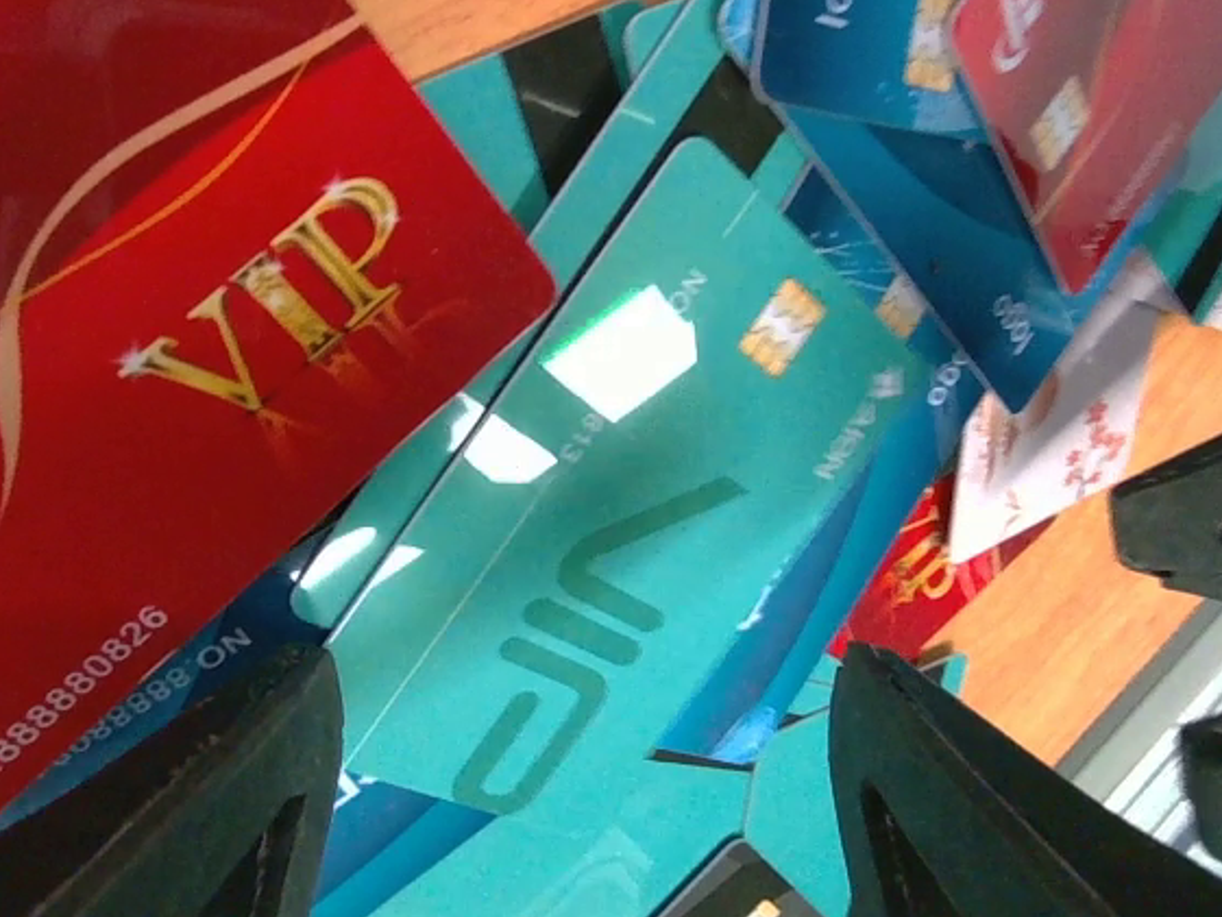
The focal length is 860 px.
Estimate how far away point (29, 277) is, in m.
0.072
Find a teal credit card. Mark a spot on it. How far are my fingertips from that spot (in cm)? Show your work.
Where the fingertips would meet: pixel (584, 692), depth: about 9.5 cm
Teal credit card: pixel (709, 390), depth: about 10.7 cm
Ahead = object depth - fingertip depth = 10.7 - 9.5 = 1.2 cm
Right of the fingertips: about 1.6 cm
Down from the fingertips: about -3.4 cm
Distance = sqrt(ahead^2 + right^2 + down^2) = sqrt(1.2^2 + 1.6^2 + (-3.4)^2) = 3.9 cm
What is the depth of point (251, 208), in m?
0.078
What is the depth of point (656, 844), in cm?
14.1
